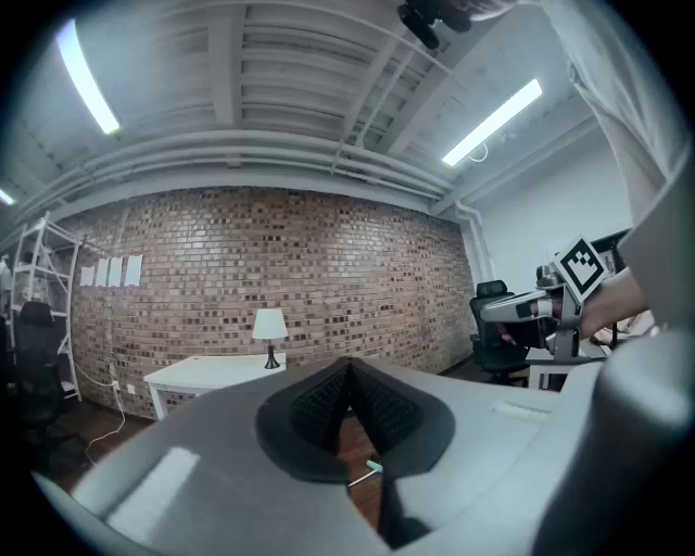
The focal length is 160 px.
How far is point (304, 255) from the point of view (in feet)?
4.914

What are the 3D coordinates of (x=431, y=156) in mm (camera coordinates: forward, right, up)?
(1861, 1219, 1728)

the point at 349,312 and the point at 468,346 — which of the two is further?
the point at 468,346

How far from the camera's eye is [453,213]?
2.416 metres

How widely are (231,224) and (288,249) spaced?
0.596 metres

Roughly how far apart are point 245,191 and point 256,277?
3.030ft

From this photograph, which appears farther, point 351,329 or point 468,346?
point 468,346

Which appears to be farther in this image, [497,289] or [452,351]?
[452,351]

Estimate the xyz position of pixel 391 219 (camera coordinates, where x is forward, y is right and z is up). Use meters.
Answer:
(2.008, 0.587, 0.751)

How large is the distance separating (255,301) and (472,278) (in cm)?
326.3

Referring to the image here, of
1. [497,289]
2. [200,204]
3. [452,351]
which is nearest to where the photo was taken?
[200,204]

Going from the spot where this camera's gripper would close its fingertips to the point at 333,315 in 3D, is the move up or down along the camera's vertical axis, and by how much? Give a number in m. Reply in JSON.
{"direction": "down", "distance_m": 0.293}

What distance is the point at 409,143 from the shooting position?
1672 mm

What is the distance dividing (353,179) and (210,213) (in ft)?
5.554

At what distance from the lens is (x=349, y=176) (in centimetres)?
192.1

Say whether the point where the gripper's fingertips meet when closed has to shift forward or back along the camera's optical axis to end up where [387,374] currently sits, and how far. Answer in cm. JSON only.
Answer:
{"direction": "back", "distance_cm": 2.8}

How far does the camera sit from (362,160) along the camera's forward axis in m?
1.706

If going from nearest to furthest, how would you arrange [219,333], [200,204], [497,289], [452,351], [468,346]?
[219,333], [200,204], [497,289], [452,351], [468,346]

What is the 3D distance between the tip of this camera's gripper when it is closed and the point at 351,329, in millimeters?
1463

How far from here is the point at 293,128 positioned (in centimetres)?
139.6

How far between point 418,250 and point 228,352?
7.771ft

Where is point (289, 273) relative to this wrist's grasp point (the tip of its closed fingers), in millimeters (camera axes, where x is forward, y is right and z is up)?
(1304, -513, 96)

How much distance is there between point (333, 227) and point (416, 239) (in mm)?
1170

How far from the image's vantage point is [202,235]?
117.9cm

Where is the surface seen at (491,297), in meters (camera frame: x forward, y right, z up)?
(1.445, 1.597, -0.211)

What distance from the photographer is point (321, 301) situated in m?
1.464

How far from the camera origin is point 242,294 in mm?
1229
